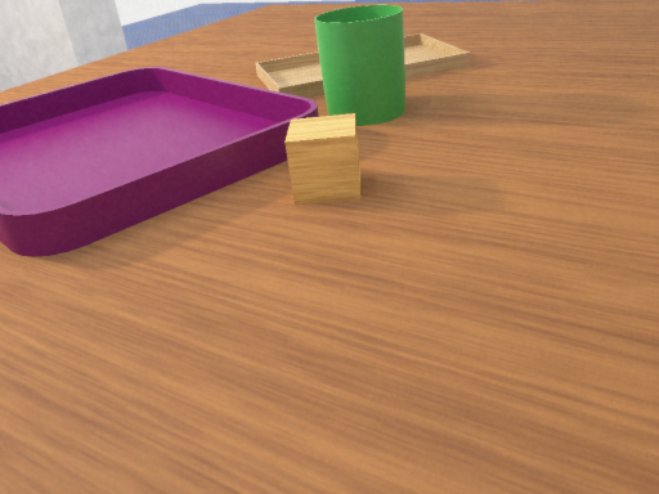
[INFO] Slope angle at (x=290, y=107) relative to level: 90 deg
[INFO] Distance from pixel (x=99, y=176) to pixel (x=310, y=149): 19.1 centimeters
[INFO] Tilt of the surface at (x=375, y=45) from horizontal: 89 deg
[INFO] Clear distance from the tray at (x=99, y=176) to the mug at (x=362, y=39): 2.3 centimeters
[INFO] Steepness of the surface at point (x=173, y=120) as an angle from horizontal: 0 deg
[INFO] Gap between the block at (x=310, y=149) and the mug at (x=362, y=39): 9.8 centimeters
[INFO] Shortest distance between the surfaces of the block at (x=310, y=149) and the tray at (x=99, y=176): 3.5 centimeters
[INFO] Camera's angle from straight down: 61 deg
